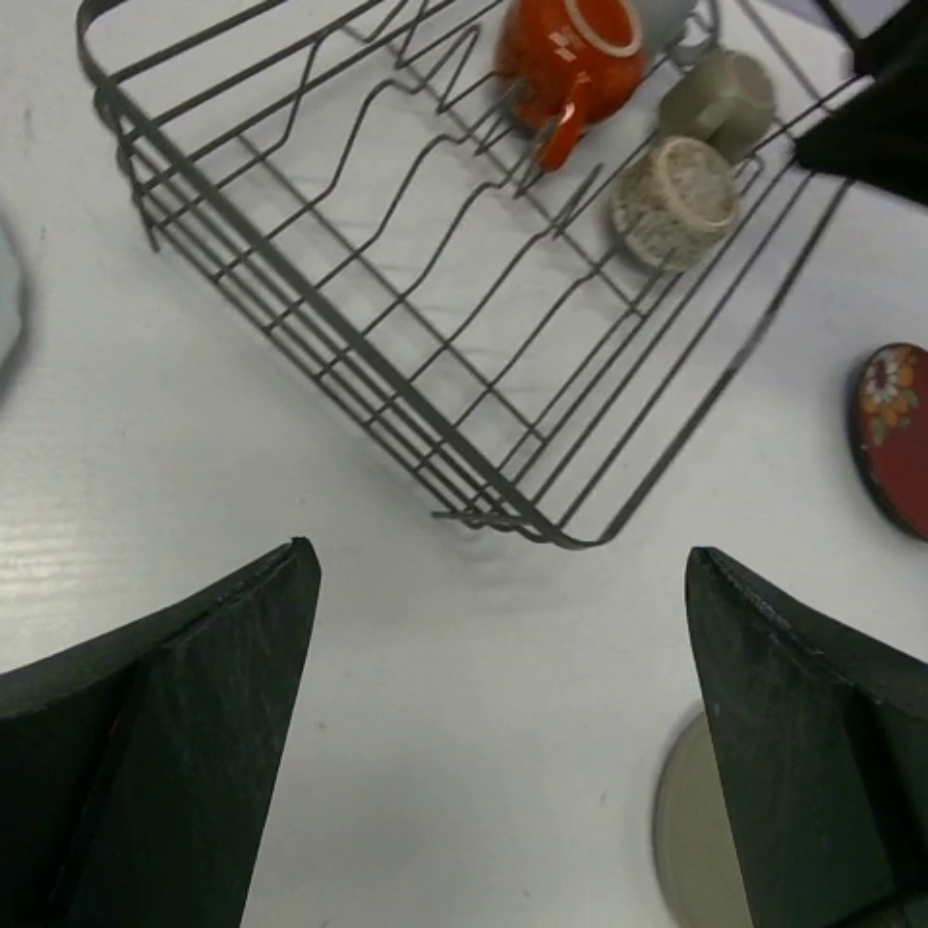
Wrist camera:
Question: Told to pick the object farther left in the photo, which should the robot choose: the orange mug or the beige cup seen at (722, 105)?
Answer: the orange mug

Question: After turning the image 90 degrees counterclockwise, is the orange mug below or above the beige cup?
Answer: below

